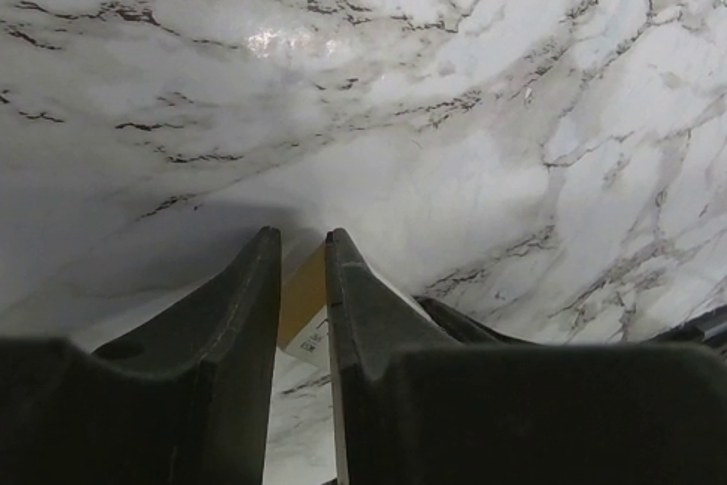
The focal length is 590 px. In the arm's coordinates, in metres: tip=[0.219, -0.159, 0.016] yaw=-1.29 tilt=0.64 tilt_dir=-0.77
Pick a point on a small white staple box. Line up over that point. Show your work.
Small white staple box: pixel (302, 299)
Going straight down, the gripper lands at: (289, 227)
Offset right in the picture ~ -0.003 m
Offset up in the picture ~ -0.015 m
Picture right, in the arm's axes = (cos(yaw), sin(yaw)) = (cos(-1.29), sin(-1.29)) = (0.277, -0.961)
Picture up, in the arm's axes = (-sin(yaw), cos(yaw)) = (0.961, 0.277)
Move = offset right * picture right + offset up * picture up = -0.003 * (0.277, -0.961) + (-0.015) * (0.961, 0.277) = (-0.015, -0.001) m
Target = tip + move = (0.219, -0.159) + (-0.015, -0.001) = (0.204, -0.160) m
Distance to move = sqrt((-0.015)**2 + (-0.001)**2) = 0.015 m
Lined up before moving (within 0.02 m)? 0.015 < 0.02, so yes
